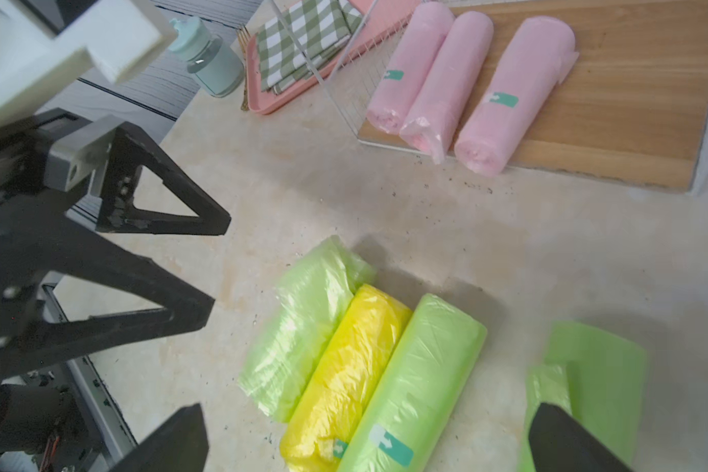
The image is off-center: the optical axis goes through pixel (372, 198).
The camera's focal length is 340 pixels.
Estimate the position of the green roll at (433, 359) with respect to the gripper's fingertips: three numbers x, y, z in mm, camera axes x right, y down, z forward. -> (40, 35, 128)
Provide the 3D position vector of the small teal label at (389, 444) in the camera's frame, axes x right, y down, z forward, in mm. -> (11, 129, 210)
